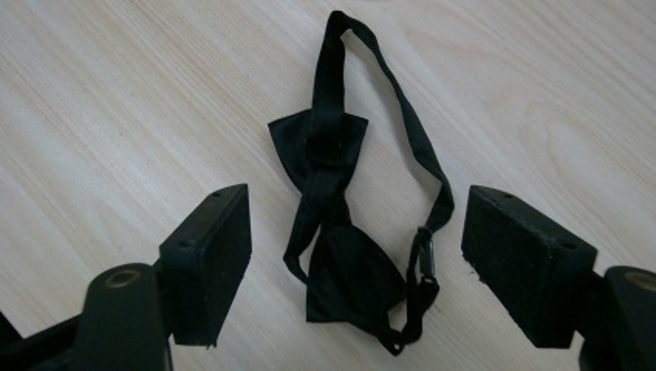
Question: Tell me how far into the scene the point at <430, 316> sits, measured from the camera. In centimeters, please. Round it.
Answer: about 16 centimeters

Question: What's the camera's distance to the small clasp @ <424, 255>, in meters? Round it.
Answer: about 0.15 meters

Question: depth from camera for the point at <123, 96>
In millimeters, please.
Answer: about 173 millimeters

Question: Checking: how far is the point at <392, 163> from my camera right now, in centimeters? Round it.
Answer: about 17 centimeters

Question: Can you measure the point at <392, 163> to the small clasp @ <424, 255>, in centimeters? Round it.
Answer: about 5 centimeters

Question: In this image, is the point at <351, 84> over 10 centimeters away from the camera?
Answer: yes

